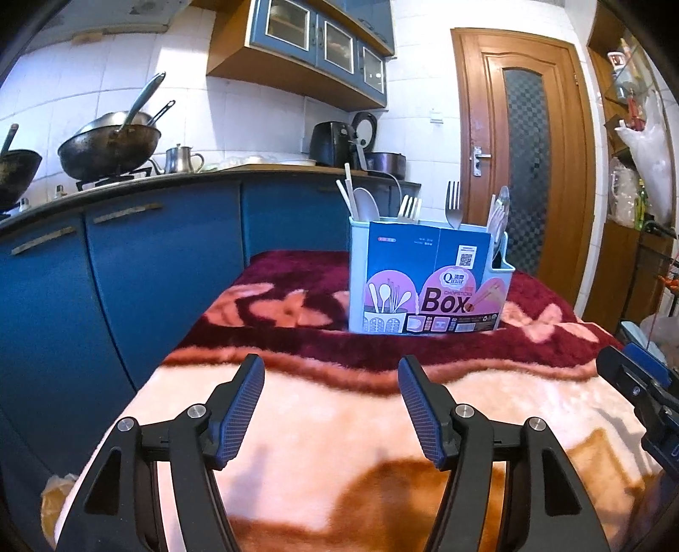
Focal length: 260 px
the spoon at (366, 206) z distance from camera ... 0.272 meters.
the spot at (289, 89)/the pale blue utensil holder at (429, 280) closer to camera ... The pale blue utensil holder at (429, 280).
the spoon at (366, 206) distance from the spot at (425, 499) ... 0.266 meters.
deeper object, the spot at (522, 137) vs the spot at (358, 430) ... The spot at (522, 137).
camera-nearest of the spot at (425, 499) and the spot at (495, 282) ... The spot at (425, 499).
